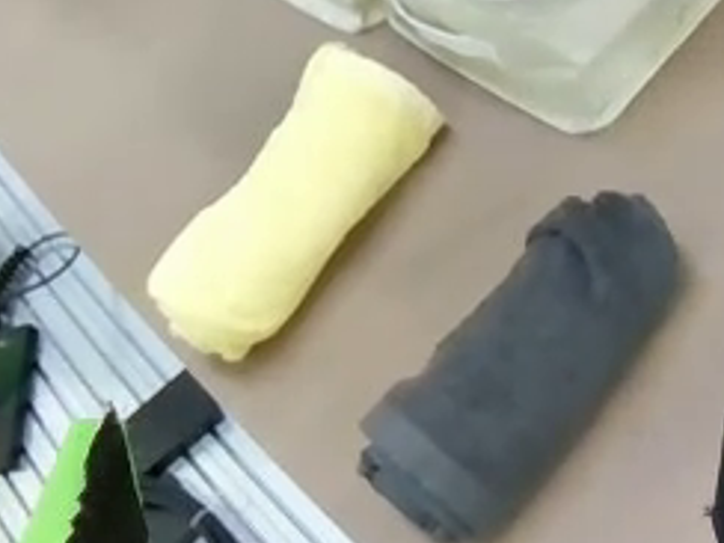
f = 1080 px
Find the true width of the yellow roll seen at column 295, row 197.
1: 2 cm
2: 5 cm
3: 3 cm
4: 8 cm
4
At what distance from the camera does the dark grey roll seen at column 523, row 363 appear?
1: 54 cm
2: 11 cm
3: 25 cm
1
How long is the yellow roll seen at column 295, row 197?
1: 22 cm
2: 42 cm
1
